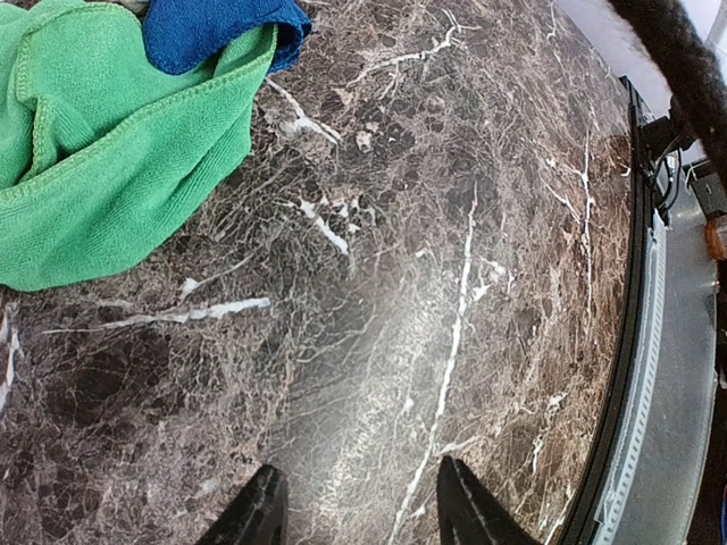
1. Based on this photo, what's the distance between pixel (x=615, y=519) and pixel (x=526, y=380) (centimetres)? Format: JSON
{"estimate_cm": 24.7}
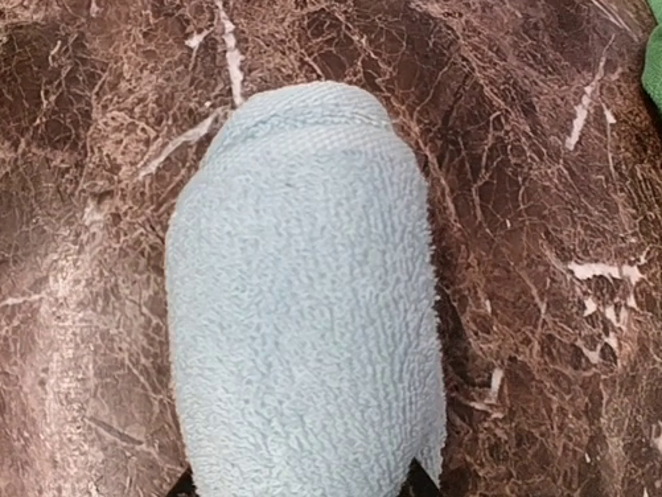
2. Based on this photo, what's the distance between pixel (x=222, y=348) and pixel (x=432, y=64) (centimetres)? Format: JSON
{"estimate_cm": 15.0}
